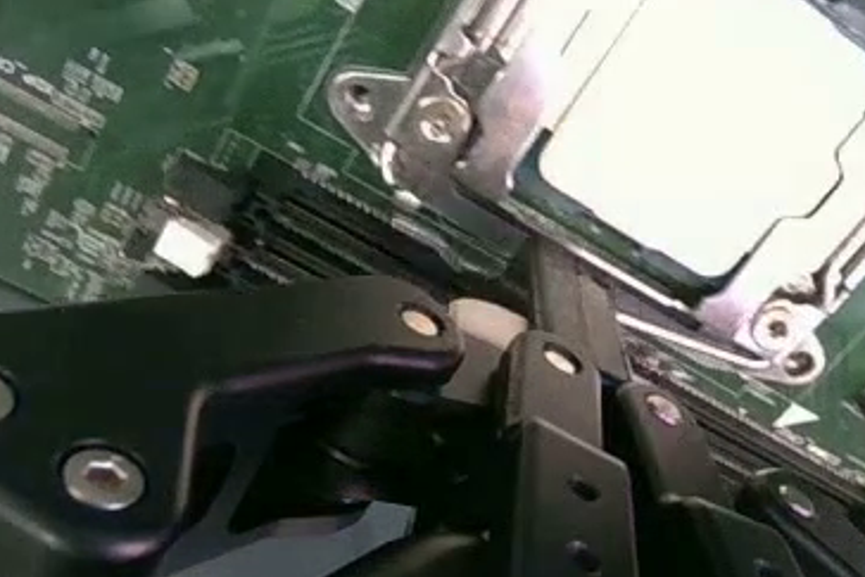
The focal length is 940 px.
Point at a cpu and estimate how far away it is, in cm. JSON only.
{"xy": [714, 100], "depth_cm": 14.6}
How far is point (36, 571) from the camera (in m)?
0.07
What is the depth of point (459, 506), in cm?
10.2
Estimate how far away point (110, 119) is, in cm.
15.5
